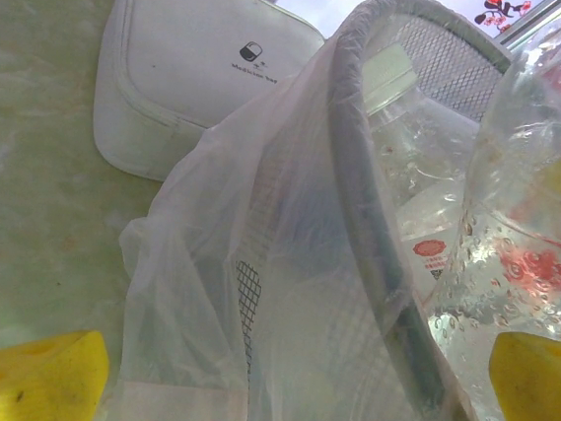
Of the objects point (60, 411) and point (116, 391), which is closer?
point (60, 411)

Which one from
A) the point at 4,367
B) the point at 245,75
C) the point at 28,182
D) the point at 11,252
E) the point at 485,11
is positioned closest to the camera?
the point at 4,367

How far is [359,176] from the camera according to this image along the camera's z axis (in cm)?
9.0

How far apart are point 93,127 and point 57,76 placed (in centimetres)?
6.1

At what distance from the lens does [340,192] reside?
0.093 metres

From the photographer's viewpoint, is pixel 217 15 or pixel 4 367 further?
pixel 217 15

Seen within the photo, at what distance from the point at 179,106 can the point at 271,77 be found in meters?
0.125

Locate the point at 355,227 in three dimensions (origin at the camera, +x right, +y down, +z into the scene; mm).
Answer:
(17, 4, 87)

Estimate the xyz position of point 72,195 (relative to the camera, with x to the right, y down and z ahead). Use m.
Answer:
(-0.174, -0.012, 0.329)

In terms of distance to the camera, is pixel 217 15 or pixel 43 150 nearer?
pixel 43 150

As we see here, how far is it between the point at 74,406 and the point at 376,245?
0.074m

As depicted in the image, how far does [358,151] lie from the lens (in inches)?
3.65

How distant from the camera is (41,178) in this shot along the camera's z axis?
0.320m

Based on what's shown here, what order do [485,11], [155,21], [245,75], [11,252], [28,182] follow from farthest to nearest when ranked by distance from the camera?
[485,11] > [245,75] > [155,21] > [28,182] > [11,252]

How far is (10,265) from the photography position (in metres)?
0.283

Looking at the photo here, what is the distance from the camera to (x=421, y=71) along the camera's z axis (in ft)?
0.712

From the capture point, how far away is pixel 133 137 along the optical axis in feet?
1.061

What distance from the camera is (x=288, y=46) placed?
44.9 centimetres

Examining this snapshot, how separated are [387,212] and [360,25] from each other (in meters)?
0.071

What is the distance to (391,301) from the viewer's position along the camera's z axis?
7.8cm

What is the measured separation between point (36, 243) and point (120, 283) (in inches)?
2.70

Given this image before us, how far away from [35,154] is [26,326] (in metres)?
0.140

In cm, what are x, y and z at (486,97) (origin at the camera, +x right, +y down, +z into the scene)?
(13.2, -7.3, 24.2)
